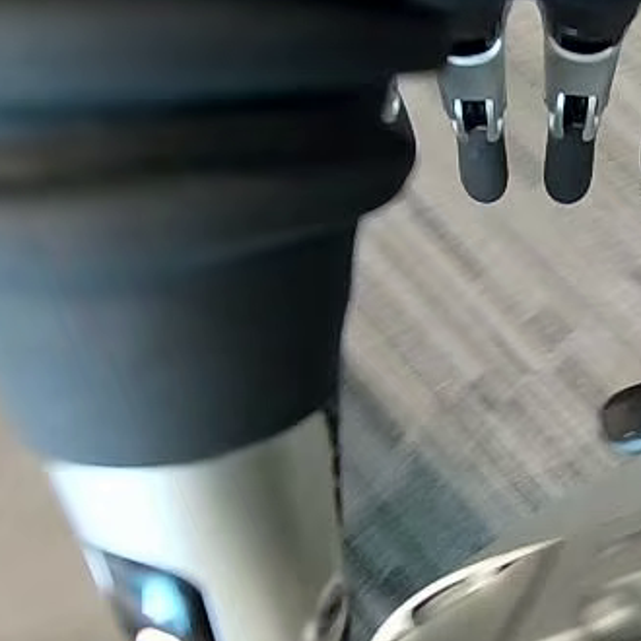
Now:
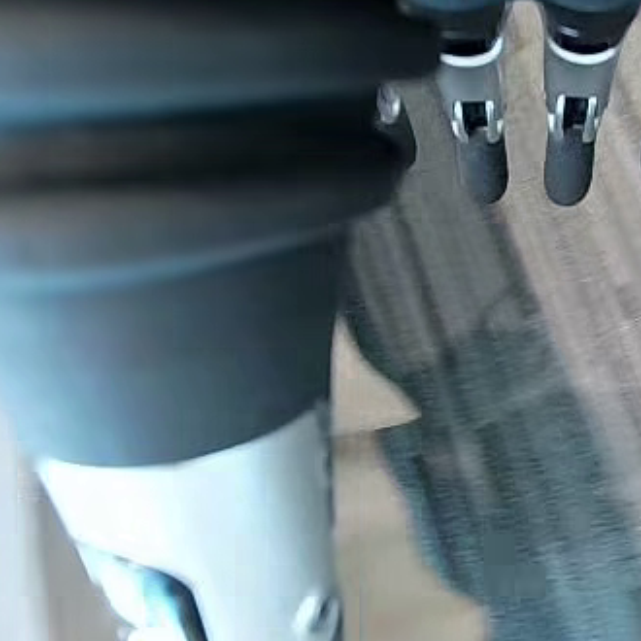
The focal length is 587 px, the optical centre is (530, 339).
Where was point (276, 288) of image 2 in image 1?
on the gripper
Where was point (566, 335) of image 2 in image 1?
[462, 443]
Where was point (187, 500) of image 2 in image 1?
on the gripper
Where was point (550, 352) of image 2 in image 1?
[453, 465]
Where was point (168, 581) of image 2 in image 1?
on the gripper
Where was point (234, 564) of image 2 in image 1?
on the gripper
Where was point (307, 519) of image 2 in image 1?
on the gripper
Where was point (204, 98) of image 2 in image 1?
on the gripper
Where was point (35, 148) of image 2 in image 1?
on the gripper
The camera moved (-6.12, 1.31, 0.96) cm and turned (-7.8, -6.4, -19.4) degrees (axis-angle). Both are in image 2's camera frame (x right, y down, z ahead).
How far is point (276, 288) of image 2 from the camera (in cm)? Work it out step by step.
Match in image 1: it moves with the camera, so can't triangulate
Depth by eye ~ 6.1 cm
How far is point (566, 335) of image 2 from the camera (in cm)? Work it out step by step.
Match in image 1: (462, 443)
Lens distortion: small
Corrected for the turn = (462, 443) rotated by (7.8, 6.4, 19.4) degrees = (510, 346)
Parallax in x = 510 - 566 = -56 px
Pixels from centre = 510 - 530 = -20 px
Depth = (focal length * move right - pixels from centre * move ahead) / parallax = (587 * (-6.12) - (-20) * 0.96) / (-56) = (-3592.44 - (-19.2)) / (-56) = -3573.24 / (-56) = 63.8 cm
